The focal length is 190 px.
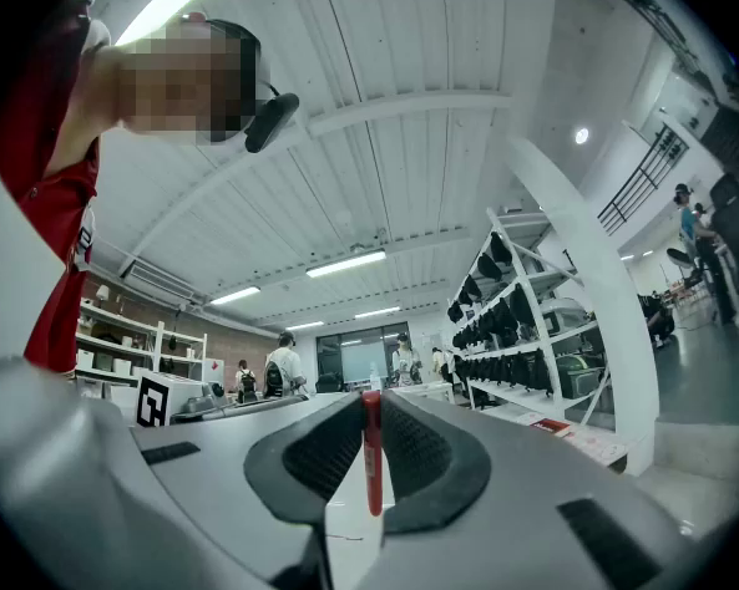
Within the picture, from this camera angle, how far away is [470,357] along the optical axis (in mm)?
2292

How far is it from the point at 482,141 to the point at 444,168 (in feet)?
1.710

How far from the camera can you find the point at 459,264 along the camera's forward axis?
385.2cm

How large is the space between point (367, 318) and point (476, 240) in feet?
11.173

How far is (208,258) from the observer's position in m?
2.549

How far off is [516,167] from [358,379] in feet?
17.069

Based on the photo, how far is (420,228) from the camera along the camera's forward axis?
271.9cm

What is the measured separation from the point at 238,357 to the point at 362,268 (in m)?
4.290

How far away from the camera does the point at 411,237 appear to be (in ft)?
9.497

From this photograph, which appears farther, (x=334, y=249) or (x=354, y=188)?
(x=334, y=249)

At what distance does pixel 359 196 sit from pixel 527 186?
173.2 cm

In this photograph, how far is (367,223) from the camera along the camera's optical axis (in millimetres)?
2522

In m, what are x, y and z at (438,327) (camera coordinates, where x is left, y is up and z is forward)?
(-1.859, -0.893, 4.852)

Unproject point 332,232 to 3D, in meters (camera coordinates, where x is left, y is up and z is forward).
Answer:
(0.537, 0.906, 2.596)

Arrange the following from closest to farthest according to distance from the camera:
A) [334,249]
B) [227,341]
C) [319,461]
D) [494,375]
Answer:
[319,461] → [494,375] → [334,249] → [227,341]

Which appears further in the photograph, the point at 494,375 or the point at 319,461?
the point at 494,375

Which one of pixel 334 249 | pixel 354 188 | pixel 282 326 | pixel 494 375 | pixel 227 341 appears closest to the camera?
pixel 494 375

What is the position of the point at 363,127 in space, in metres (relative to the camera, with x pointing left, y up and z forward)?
(0.059, 1.507, 1.363)

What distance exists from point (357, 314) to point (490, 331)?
384.5 cm

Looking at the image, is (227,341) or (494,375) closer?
(494,375)

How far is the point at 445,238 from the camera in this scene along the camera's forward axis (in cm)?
278.2

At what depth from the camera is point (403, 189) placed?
2.058 metres

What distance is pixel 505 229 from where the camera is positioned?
1.206m
